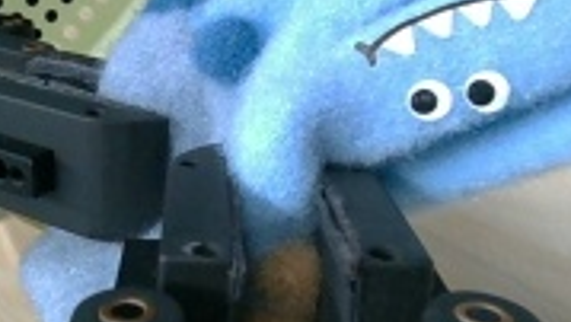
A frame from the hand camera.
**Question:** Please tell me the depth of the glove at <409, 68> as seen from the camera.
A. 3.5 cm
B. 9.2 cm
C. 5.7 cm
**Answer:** B

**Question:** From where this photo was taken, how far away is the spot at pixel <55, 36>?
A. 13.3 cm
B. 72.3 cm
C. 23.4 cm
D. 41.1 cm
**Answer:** D

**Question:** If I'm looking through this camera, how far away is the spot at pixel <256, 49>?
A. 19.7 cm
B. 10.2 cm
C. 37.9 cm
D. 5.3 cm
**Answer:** B

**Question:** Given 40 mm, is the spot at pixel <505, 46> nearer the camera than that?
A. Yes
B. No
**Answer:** B

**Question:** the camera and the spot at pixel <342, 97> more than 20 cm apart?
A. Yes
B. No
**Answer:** B

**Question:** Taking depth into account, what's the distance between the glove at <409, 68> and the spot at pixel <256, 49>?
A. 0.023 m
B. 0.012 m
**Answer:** A

